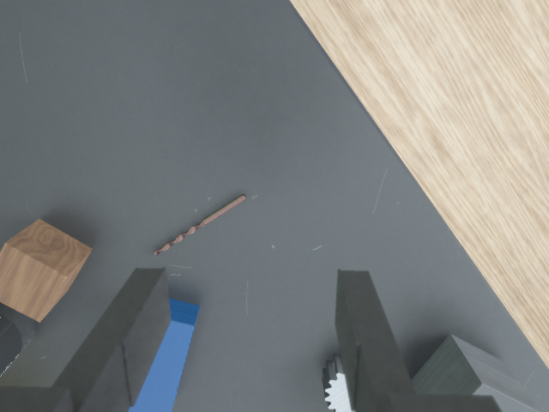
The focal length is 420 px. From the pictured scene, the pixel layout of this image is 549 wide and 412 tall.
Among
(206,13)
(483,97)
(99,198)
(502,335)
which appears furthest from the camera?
(483,97)

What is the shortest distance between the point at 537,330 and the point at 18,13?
130.3 centimetres

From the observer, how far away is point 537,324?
1117 mm

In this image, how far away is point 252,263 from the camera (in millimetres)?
253

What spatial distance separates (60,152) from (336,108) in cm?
15.1

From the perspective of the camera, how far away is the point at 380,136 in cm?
22.7

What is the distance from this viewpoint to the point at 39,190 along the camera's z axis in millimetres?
237

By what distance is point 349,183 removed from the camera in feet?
0.775

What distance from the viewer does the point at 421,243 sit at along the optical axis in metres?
0.249

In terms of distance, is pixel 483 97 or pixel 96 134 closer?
pixel 96 134

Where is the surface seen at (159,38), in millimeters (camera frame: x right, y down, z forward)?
(-57, -83, 210)

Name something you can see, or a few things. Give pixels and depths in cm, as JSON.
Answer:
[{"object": "cube", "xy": [472, 376], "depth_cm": 23.8}, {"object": "block", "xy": [168, 360], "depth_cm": 25.0}]

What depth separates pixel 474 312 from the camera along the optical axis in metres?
0.265

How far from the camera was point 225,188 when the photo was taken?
0.777ft

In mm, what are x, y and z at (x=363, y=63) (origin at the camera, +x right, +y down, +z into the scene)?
(188, -302, 892)

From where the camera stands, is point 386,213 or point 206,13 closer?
point 206,13

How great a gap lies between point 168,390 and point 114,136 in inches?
6.06

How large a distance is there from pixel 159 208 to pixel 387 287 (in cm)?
14.4
